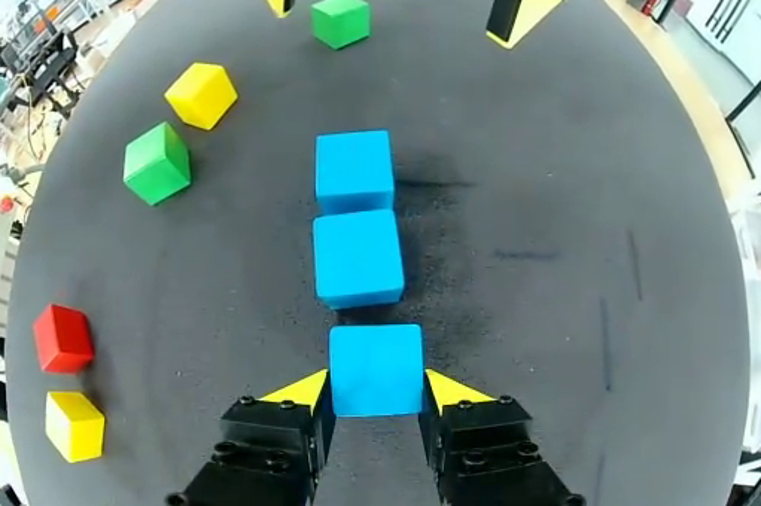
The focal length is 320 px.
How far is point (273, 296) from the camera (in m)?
0.132
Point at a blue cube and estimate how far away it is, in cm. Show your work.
Position in the image: (374, 369)
Edge pixels: (329, 372), (424, 369)
Size in the image = √((424 − 329)² + (372 − 369)²) = 95 px
Real size ≈ 3.0 cm
Distance = focal length × real size ÷ size in the image = 320 × 3.0 ÷ 95 = 10.1 cm
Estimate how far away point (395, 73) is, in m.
0.175
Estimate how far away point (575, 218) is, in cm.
14.6
